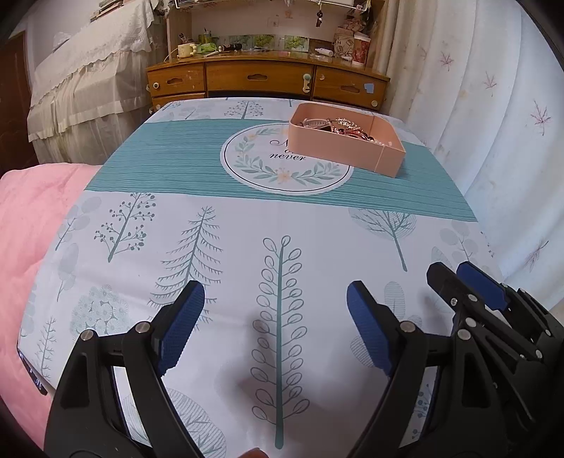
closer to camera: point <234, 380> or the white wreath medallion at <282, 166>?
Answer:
point <234, 380>
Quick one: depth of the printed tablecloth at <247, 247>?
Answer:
20 cm
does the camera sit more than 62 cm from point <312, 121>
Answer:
no
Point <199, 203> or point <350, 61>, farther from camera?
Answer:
point <350, 61>
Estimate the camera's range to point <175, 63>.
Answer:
75 cm
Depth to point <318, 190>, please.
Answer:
26 cm
